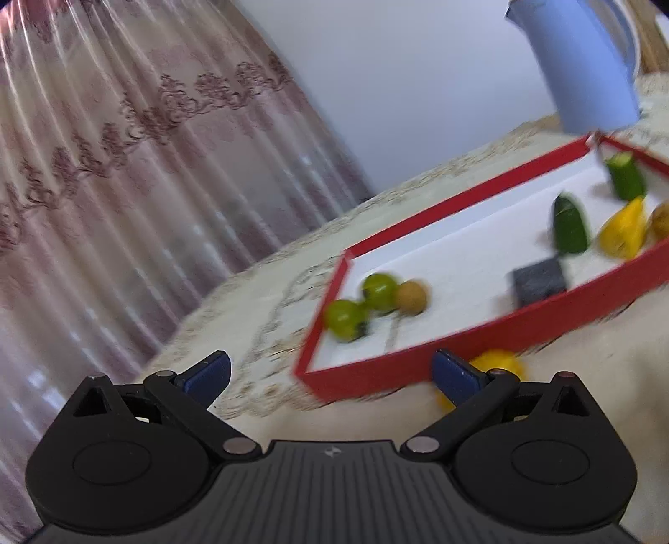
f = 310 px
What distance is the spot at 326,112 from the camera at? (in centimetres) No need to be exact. 124 cm
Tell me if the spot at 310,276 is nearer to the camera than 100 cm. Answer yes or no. yes
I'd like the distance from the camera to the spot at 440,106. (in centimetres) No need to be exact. 101 cm
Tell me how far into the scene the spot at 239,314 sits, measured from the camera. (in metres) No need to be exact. 0.50 m
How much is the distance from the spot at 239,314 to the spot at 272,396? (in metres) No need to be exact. 0.27 m
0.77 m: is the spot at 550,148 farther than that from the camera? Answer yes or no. no
